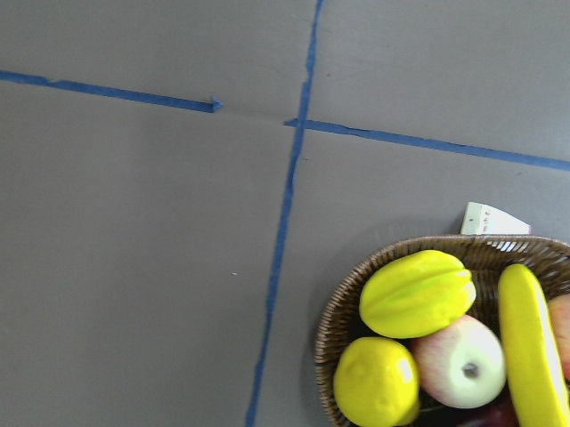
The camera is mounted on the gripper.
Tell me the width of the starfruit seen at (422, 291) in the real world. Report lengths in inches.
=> 2.7 inches
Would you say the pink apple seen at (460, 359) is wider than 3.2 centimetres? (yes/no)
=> Yes
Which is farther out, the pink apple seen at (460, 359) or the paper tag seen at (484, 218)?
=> The paper tag
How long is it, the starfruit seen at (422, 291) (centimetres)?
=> 10.3 centimetres
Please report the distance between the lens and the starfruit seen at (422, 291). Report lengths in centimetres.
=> 35.6 centimetres
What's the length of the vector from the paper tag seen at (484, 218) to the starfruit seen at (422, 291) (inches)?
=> 5.2 inches
